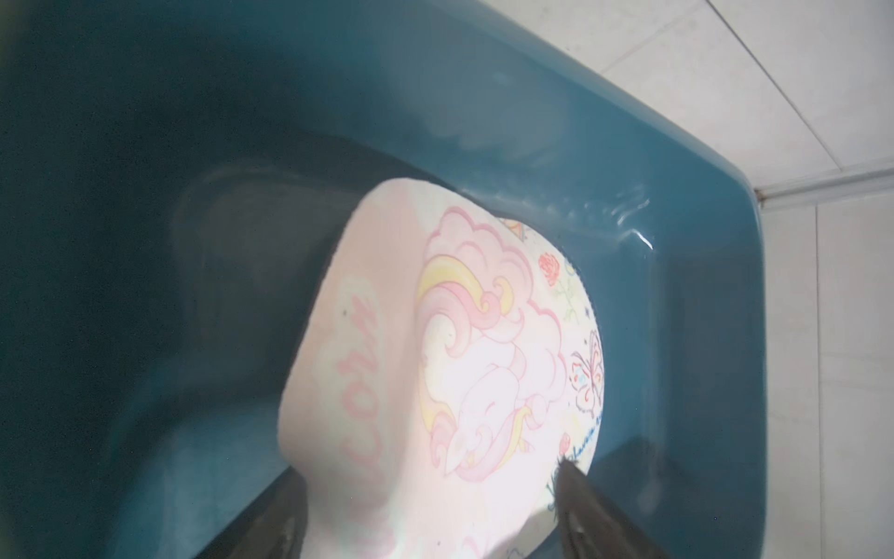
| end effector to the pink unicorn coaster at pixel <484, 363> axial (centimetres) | 5.5 |
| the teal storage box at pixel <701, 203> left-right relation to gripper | right |
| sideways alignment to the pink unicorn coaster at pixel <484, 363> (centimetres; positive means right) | 2.2 |
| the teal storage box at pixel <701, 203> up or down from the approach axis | up |
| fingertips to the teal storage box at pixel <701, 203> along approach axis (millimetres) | 144 |
